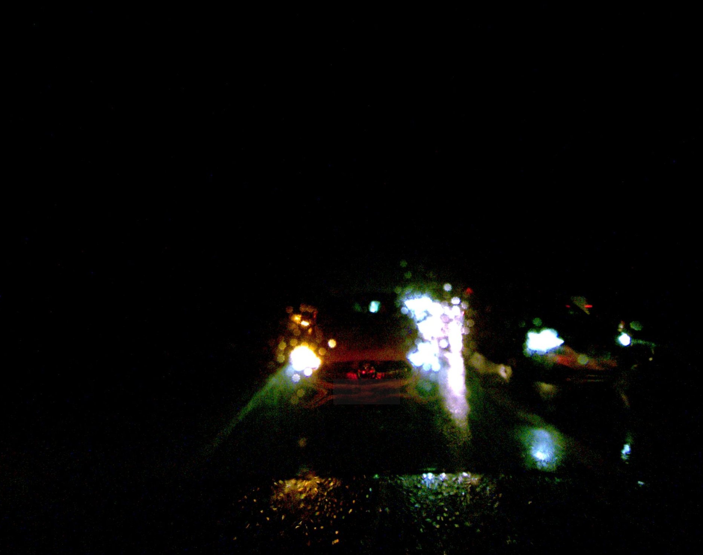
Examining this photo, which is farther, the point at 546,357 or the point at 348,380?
the point at 546,357

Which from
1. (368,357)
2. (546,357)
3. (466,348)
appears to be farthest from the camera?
(466,348)

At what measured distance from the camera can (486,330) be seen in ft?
20.6

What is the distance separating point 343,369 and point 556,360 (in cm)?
307

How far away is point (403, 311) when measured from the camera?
17.9ft

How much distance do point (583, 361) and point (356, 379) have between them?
322 centimetres

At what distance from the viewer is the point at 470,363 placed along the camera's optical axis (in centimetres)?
711

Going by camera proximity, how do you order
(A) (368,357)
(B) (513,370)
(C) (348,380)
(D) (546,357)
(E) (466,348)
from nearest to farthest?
(C) (348,380), (A) (368,357), (D) (546,357), (B) (513,370), (E) (466,348)

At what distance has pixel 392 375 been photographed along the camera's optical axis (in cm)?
369

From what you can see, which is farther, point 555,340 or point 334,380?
point 555,340

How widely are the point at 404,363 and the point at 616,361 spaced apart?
3165mm

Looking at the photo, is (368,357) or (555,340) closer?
(368,357)

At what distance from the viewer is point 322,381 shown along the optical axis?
3.68 metres

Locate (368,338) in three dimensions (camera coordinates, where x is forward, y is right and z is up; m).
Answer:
(4.64, 0.24, -0.84)

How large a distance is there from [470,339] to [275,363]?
433 centimetres

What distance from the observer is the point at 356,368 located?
3.73 meters

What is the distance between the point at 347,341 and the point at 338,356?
1.81ft

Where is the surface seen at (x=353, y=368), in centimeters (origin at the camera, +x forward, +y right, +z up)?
(370, 2, -100)

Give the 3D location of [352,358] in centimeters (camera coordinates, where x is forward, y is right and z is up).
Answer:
(388, 1, -94)

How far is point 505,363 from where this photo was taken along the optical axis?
548 cm

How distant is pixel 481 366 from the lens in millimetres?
6985

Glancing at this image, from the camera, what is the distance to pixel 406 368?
3805 millimetres

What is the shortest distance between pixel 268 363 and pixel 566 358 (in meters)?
5.86
